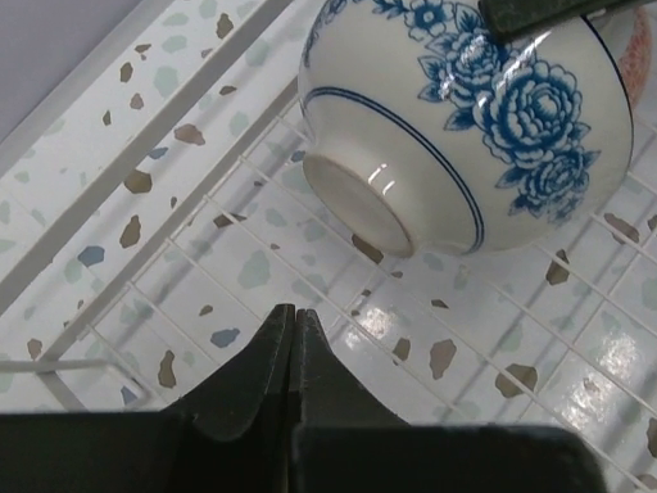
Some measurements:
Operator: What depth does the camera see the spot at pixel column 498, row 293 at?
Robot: 26.2 centimetres.
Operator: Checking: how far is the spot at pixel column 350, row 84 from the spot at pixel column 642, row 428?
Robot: 22.1 centimetres.
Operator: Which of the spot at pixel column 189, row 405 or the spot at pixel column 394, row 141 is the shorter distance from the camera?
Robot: The spot at pixel column 189, row 405.
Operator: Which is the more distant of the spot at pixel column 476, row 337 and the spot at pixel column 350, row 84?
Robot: The spot at pixel column 476, row 337.
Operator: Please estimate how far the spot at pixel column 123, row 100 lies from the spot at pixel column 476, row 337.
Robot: 24.8 centimetres.
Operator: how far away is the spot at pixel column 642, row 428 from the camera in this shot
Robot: 24.2 centimetres.
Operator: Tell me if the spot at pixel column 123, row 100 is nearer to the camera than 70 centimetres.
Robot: Yep.
